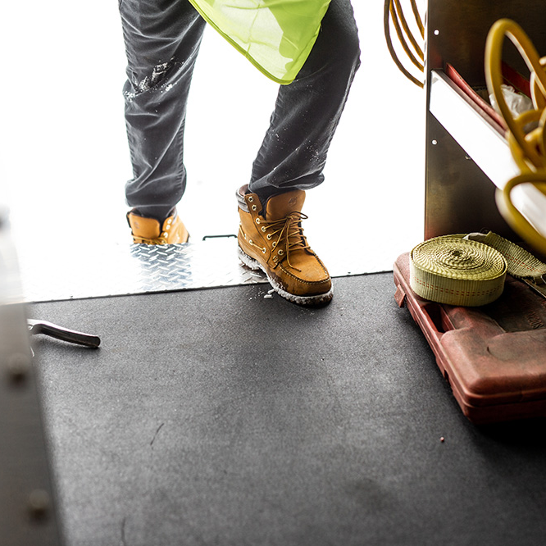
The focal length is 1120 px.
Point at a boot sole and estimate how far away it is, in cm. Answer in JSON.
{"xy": [279, 288], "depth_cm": 208.6}
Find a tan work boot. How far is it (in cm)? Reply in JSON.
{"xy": [281, 247], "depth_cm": 210.1}
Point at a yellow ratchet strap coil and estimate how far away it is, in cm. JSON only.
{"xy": [457, 271], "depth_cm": 185.8}
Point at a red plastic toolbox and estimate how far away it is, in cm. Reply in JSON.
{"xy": [530, 354], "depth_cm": 171.6}
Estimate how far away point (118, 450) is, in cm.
170.3
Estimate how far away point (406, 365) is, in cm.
186.5
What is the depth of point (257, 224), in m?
2.128
